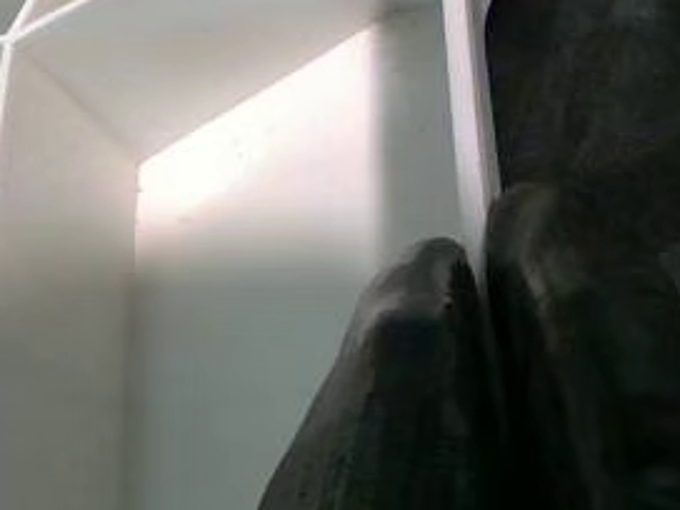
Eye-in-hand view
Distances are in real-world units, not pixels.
[request] how far between pixel (168,351) and pixel (163,168)
No need to be exact. Tell me briefly.
[reply] Roughly 3 centimetres.
[request] which of pixel (241,296) and pixel (593,306) does the camera see from farther away
Answer in a sentence.
[reply] Pixel (241,296) sits farther back.
[request] How far is pixel (133,438) from where the picture was taken? No need to be exact. Answer in a sentence.
[reply] Its depth is about 15 centimetres.
[request] Give me the range from the camera to pixel (631,378). No need to be exact. Tell me briefly.
[reply] Around 7 centimetres.
[request] Work out how far pixel (168,351) is from the camera's viewpoint. No need to be exact. Answer in a sentence.
[reply] It's 15 centimetres away.
[request] Is pixel (648,378) farther from the camera than pixel (163,168), or is it the other way around? Tell me briefly.
[reply] Pixel (163,168).
